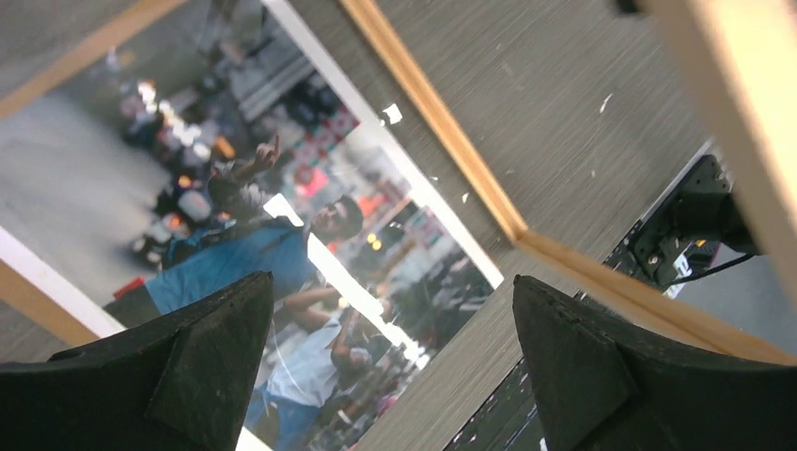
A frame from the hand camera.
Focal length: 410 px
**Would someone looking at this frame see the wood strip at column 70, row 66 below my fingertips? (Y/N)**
N.

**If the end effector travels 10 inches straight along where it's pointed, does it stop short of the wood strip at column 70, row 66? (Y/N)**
N

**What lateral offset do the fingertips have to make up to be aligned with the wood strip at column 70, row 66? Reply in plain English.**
About 9.6 inches left, I think.

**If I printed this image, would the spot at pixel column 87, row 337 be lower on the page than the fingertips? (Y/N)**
Y.

